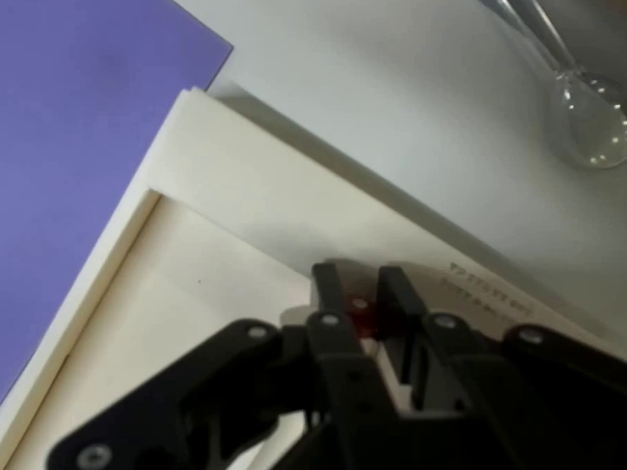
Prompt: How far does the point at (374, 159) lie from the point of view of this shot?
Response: Approximately 20.1 centimeters

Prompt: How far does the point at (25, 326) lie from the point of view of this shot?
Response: Approximately 20.0 centimeters

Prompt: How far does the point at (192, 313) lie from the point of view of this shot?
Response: Approximately 20.1 centimeters

